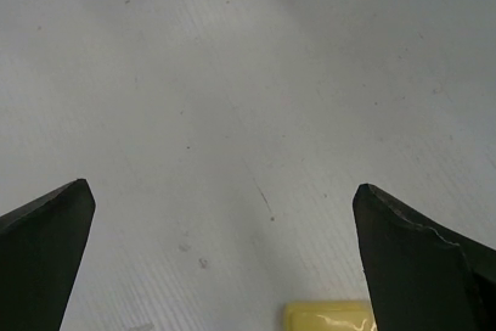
Compute the distance between the fingertips and the yellow marker. I need it in cm. A rough figure will do. Leave out the unit.
14
